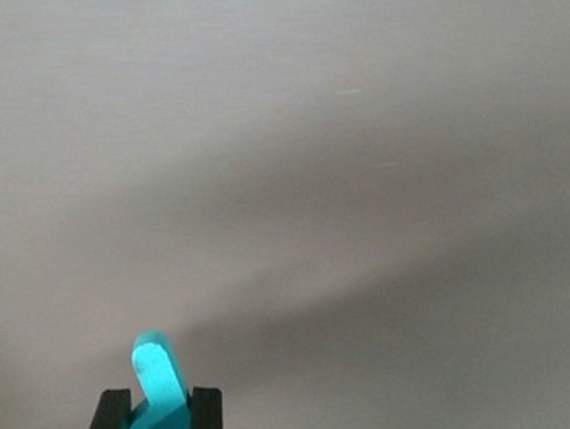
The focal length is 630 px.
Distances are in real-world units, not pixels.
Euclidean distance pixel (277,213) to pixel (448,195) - 5.9 centimeters
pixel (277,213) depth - 22.7 centimeters
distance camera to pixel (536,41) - 21.6 centimeters
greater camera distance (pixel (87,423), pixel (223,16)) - Pixel (87,423)
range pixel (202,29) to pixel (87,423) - 15.9 centimeters
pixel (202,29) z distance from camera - 21.2 centimeters
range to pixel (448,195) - 22.7 centimeters
